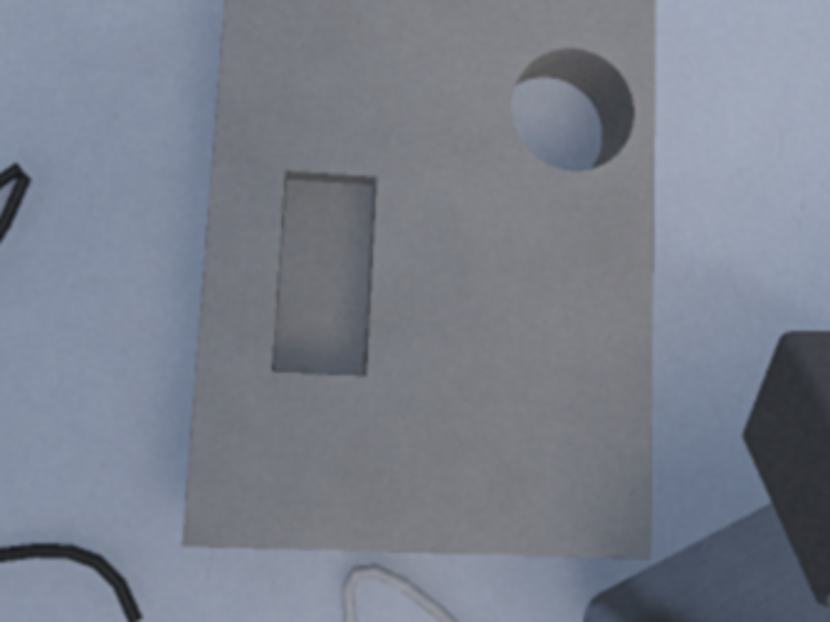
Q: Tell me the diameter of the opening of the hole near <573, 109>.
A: 0.033 m
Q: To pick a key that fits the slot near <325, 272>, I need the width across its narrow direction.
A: 0.023 m
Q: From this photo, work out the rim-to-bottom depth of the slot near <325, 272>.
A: 0.012 m
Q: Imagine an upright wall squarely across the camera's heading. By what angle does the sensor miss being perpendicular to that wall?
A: 7 deg
